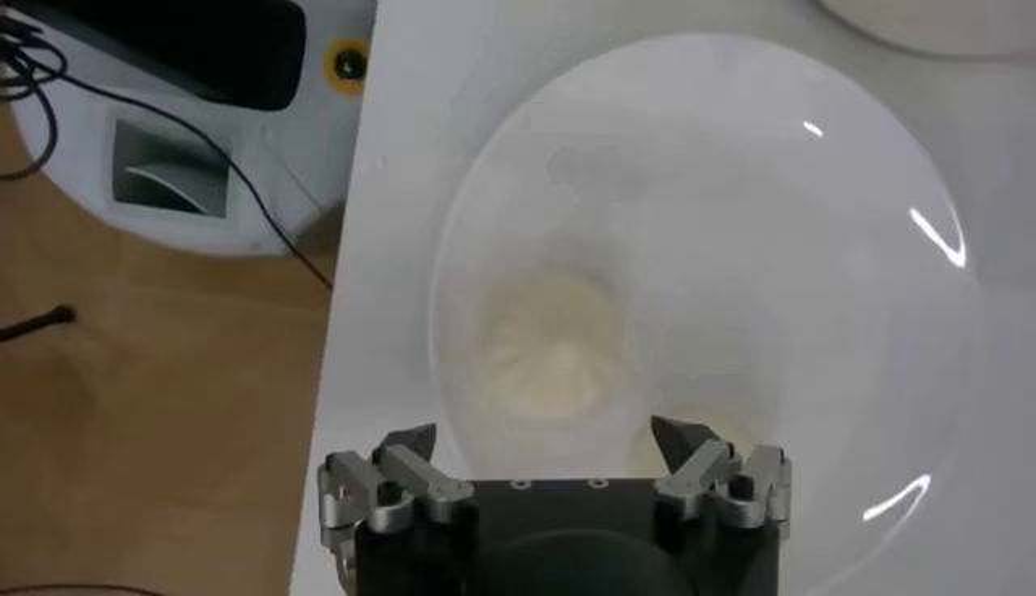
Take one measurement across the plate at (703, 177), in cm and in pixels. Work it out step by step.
Actual span ≈ 31.2 cm
Edge pixels: (457, 197), (965, 387)
Span in the image = sqrt((965 - 457)^2 + (387 - 197)^2) = 542 px
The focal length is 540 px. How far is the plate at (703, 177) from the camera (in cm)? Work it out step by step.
Depth = focal length * actual span / span in the image = 540 * 31.2 / 542 = 31.1 cm
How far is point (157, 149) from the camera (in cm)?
79.1
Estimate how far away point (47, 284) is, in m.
1.004
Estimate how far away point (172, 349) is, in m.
1.016
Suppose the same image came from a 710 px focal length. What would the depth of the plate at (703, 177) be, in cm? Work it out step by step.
Depth = focal length * actual span / span in the image = 710 * 31.2 / 542 = 40.9 cm
